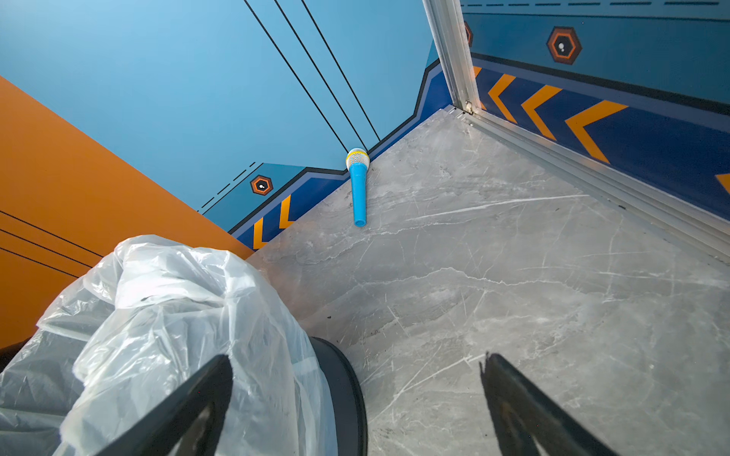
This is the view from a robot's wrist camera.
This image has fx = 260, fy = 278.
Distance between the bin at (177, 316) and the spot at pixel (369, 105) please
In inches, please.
19 inches
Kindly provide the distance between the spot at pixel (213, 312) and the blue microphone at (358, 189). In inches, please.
15 inches
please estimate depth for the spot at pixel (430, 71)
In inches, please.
21 inches
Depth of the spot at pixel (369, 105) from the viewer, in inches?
21 inches
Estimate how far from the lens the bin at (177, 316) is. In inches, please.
5 inches
